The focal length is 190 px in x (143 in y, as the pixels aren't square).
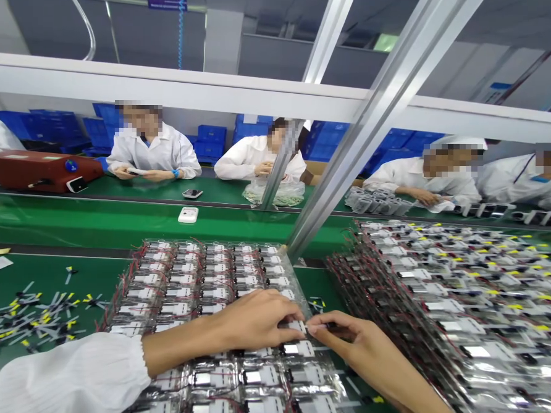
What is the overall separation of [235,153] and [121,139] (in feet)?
1.882

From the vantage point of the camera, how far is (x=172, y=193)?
920 mm

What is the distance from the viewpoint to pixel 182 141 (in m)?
0.910

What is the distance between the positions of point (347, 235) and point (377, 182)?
42.02 inches

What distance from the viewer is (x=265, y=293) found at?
0.269 meters

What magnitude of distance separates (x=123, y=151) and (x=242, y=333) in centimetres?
113.2

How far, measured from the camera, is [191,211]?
65.7 cm

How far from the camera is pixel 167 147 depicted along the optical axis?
91.2cm

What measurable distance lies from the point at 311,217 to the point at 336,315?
0.217m

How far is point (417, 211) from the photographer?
132.1 centimetres

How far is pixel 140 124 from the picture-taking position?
2.524ft

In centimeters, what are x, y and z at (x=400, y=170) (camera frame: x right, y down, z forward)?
(75.1, -29.3, 144.9)

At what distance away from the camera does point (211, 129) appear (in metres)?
3.405

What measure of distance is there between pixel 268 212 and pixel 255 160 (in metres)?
0.420

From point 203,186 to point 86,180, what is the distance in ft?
1.741

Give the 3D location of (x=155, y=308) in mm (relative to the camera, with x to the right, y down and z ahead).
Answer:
(-177, 204, 252)

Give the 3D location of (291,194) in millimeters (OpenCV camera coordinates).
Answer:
(63, -71, 906)

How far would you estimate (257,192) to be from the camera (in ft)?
2.805
